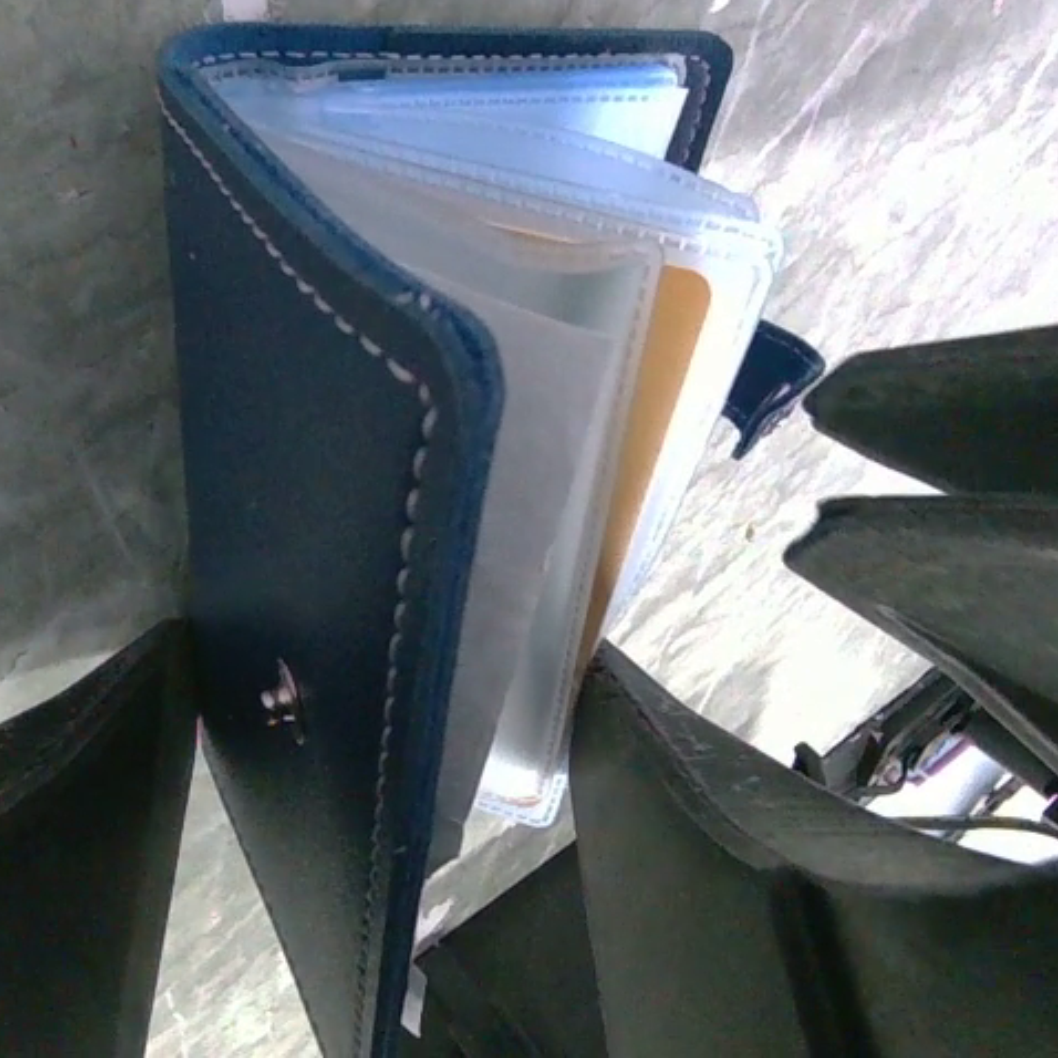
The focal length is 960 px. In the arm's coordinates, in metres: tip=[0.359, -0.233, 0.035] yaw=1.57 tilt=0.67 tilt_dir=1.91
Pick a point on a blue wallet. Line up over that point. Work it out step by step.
Blue wallet: at (472, 273)
Where the gripper would land: (387, 644)
Error right in the picture ≈ -0.001 m
Error up in the picture ≈ 0.068 m
Picture right, in the arm's axes = (cos(yaw), sin(yaw)) = (cos(1.57), sin(1.57)) = (0.001, 1.000)
Picture up, in the arm's axes = (-sin(yaw), cos(yaw)) = (-1.000, 0.001)
Move = error right * picture right + error up * picture up = -0.001 * (0.001, 1.000) + 0.068 * (-1.000, 0.001) = (-0.068, -0.001) m
Goal = tip + move = (0.359, -0.233) + (-0.068, -0.001) = (0.291, -0.234) m
Distance to move = sqrt((-0.068)^2 + (-0.001)^2) = 0.068 m
Lined up to begin with (within 0.02 m)? 0.068 >= 0.02, so no
